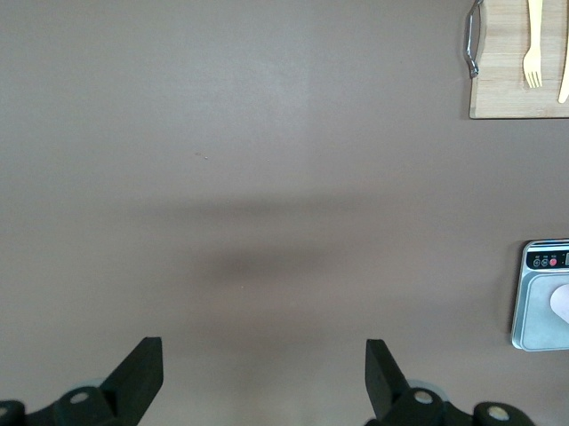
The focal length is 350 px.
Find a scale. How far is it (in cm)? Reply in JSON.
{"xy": [540, 311], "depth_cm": 58.2}
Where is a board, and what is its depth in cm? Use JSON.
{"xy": [510, 80], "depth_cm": 51.9}
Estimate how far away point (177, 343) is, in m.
0.583
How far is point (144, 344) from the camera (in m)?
0.138
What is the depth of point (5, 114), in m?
0.487
